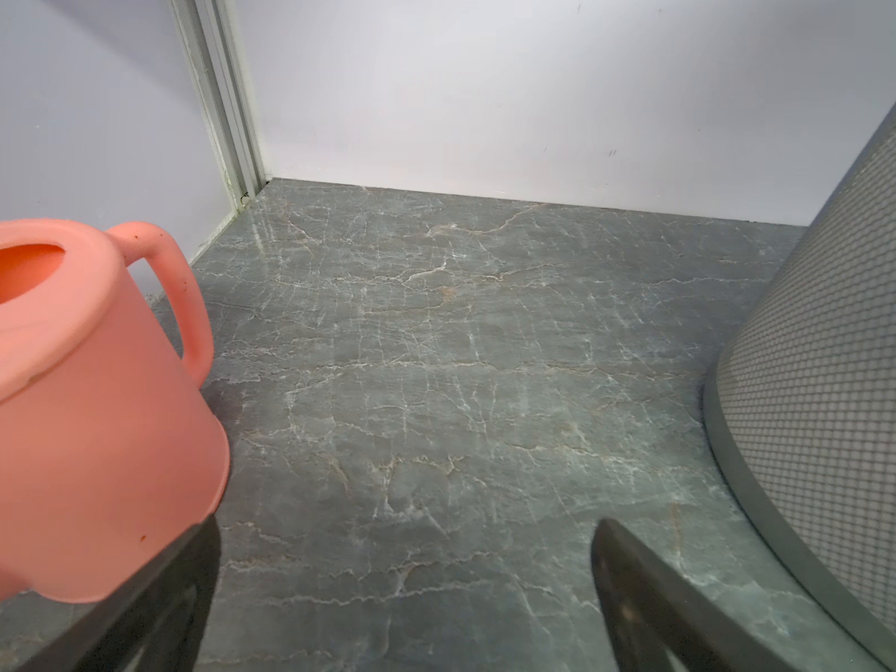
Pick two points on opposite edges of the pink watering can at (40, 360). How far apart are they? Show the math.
True size ≈ 13.4 cm
Edge pixels: (40, 219), (40, 593)
Size in pixels = 593 - 219 = 374 px
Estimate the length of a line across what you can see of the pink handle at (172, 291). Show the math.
True size ≈ 8.3 cm
Edge pixels: (132, 221), (212, 359)
Size in pixels = sqrt((212 - 132)^2 + (359 - 221)^2) = 160 px
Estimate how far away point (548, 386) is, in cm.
23.7
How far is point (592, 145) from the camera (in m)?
0.374
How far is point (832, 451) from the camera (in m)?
0.146
